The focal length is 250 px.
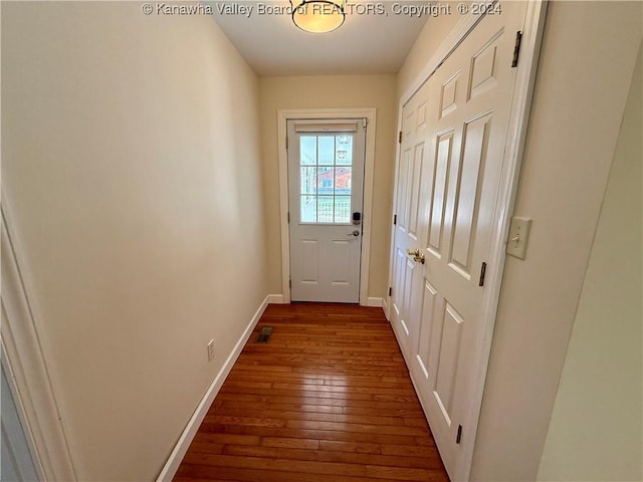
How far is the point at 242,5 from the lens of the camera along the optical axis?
1468 mm

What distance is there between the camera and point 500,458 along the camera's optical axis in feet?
2.77

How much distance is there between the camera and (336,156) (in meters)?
2.56

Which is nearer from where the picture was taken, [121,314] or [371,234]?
[121,314]

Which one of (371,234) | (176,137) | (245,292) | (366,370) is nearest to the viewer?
(176,137)

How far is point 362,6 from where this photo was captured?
4.86ft

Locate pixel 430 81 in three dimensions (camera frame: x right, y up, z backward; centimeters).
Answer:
(66, 96, -151)

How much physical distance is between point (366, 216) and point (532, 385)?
6.72 feet

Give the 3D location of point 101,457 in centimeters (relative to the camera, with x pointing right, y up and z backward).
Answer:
(-73, -72, -83)

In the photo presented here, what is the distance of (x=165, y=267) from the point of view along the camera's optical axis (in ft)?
3.71

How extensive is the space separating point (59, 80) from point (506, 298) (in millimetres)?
1468

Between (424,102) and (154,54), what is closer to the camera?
(154,54)

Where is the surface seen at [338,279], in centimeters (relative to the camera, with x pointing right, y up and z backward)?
(19, -44, -287)

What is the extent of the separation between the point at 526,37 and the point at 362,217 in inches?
77.8

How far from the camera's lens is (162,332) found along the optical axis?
1116 millimetres

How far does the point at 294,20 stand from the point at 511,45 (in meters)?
1.08

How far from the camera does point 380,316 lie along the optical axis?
8.68ft

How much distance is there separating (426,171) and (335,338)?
1.59 m

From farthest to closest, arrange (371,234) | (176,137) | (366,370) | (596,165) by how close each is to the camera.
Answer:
(371,234) > (366,370) > (176,137) > (596,165)

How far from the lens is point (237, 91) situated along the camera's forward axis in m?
1.95

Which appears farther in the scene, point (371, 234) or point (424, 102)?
point (371, 234)

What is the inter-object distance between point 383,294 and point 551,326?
7.26 ft

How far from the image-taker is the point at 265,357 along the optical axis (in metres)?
2.01
